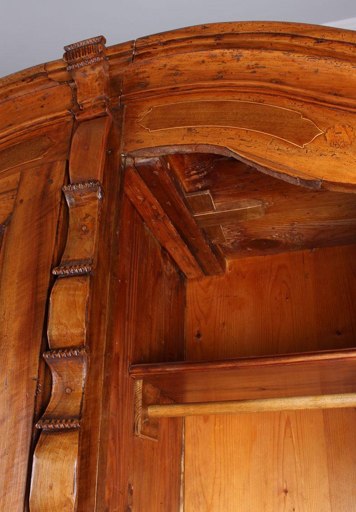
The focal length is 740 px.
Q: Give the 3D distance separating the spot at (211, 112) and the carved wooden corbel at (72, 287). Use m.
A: 0.4
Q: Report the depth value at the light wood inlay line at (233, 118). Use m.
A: 1.4
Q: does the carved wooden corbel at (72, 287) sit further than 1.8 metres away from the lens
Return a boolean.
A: false
